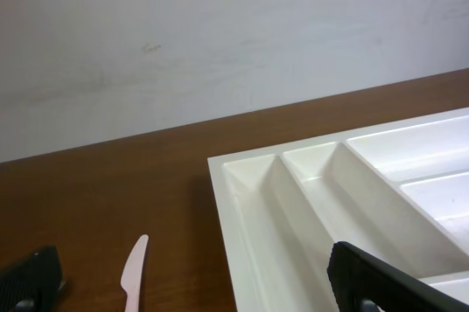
- Considering only up and down in the image, which one takes the gripper away from the knife near (130, 280)?
- Up.
- As the image shows it, is the tray near (369, 186) left or right of the knife near (130, 280)?
- Right.
- Direction in the image for moving the knife near (130, 280) to the tray near (369, 186)? Answer up or down.
- Up.
- If the camera-carrying gripper advances 0.1m, do the fingertips travel past the point even with the knife near (130, 280)? Answer yes or no.
- No.
